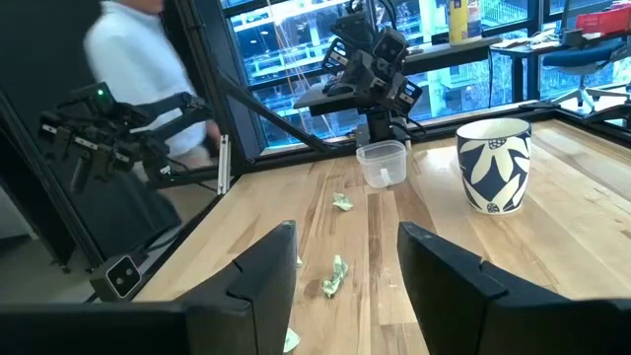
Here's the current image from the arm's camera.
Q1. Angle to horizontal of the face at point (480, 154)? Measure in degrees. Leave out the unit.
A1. 86

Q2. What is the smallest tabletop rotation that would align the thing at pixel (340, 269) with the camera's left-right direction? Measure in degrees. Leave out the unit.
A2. 67

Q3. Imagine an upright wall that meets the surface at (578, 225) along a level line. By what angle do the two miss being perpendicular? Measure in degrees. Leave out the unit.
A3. 0

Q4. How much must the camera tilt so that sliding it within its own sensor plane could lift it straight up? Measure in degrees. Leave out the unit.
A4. 21

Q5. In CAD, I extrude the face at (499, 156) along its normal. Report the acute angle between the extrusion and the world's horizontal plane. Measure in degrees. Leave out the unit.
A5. 1

